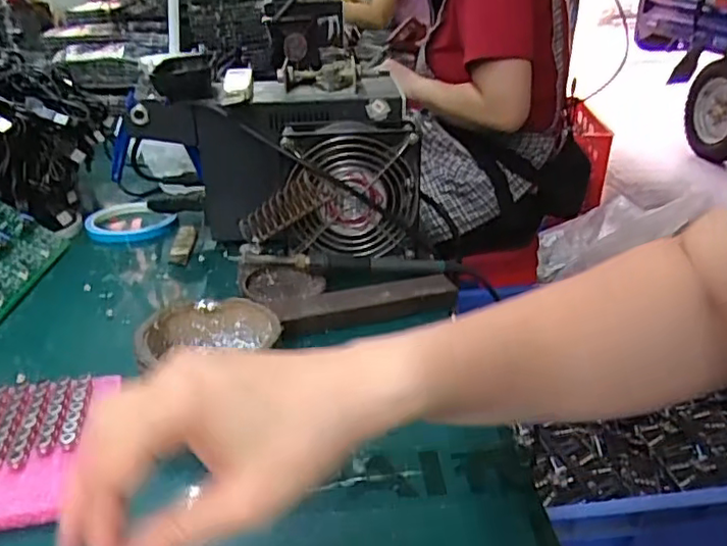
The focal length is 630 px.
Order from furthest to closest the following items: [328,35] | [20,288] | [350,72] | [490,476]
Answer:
1. [328,35]
2. [350,72]
3. [20,288]
4. [490,476]

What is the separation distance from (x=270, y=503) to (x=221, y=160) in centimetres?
40.5

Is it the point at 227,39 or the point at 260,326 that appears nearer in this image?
the point at 260,326

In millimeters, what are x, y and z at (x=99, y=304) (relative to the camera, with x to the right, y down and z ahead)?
(-215, 26, 507)

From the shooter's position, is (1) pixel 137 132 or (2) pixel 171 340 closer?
(2) pixel 171 340

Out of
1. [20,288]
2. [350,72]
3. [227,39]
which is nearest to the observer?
[20,288]

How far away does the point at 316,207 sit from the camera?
1.738 ft

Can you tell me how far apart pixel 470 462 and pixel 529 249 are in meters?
0.93

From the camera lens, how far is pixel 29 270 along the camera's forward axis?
539mm

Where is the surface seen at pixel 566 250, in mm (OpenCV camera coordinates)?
(548, -61, 1712)

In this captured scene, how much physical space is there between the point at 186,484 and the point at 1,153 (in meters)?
0.48

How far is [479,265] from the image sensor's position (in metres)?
1.22

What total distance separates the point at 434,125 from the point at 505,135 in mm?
136

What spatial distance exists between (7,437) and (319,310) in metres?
0.22

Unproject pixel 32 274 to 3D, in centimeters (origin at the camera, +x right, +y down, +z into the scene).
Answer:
(-28.6, 0.1, 53.8)

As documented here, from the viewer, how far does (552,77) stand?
1.06 m

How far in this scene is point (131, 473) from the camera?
9.34 inches

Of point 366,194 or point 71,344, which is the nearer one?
point 71,344

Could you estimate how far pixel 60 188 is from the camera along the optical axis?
630mm

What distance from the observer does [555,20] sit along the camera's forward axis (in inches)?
40.66

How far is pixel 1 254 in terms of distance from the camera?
527 millimetres

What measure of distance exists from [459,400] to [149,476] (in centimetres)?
13.5

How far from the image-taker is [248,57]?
1.10 metres
